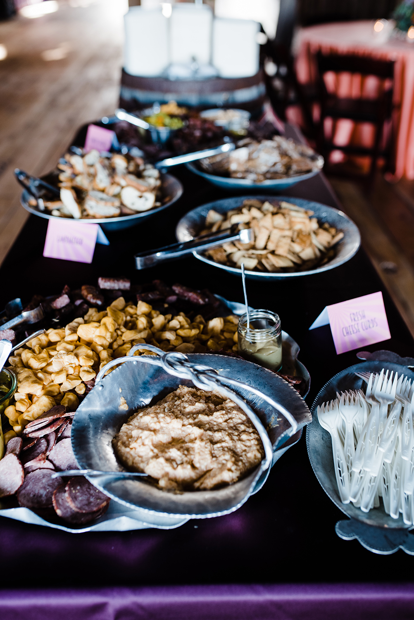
> Could you tell me whether the glass mason jar at x=261, y=338 would fit into a gap 3 cm wide?
Nope
